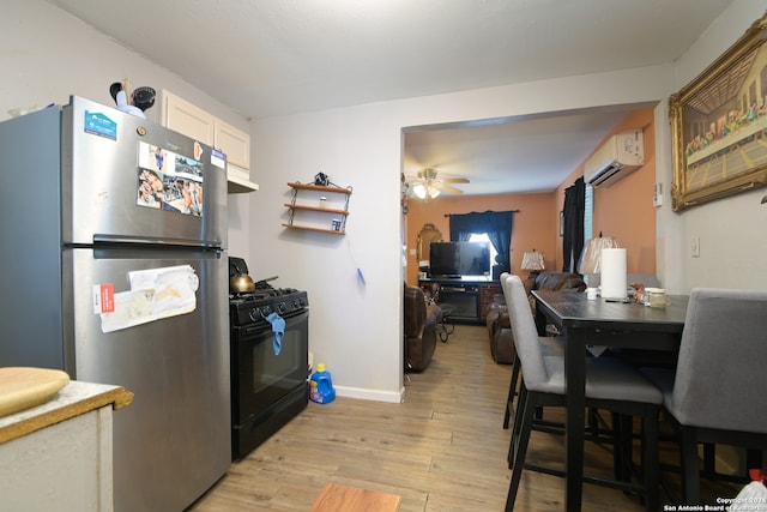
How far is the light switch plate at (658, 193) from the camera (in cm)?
209.4
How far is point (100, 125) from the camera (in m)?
1.069
